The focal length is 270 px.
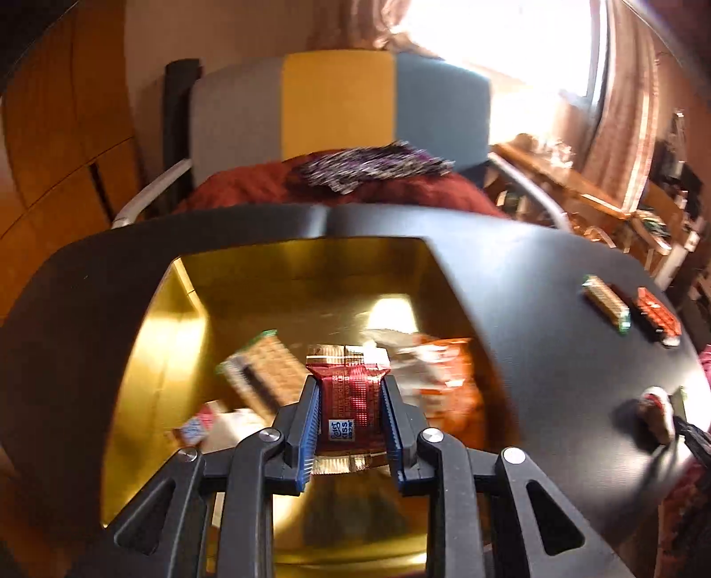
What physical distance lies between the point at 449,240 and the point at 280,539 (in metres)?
0.401

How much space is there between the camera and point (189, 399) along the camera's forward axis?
197mm

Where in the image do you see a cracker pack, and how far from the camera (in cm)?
(262, 364), 19.4 cm

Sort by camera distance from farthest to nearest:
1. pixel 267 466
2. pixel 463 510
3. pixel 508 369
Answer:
pixel 508 369 → pixel 267 466 → pixel 463 510

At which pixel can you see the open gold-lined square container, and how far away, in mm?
(310, 276), 289 mm

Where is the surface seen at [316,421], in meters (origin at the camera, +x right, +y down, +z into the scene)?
(-0.013, 0.043, 0.100)

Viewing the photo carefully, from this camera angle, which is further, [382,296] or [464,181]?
[464,181]

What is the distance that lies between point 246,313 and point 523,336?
296 mm

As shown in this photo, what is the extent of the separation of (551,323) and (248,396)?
33.8cm

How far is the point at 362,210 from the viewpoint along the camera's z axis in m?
0.423

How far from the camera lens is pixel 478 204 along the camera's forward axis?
54.8 centimetres

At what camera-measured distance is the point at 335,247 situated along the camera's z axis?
0.268 m

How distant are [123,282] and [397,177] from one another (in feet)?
1.989

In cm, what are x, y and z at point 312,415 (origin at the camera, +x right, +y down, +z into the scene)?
(-1.4, 3.8, 9.3)

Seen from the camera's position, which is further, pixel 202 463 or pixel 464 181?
pixel 464 181

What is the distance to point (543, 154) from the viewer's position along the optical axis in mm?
950

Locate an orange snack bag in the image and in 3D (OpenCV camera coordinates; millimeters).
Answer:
(444, 378), at (56, 40, 151)

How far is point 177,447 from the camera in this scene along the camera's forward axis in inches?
6.16

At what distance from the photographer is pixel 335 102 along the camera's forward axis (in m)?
0.705

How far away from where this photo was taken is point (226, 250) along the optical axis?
0.254 metres

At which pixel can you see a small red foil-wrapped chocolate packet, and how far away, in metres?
(350, 400), 0.109 metres
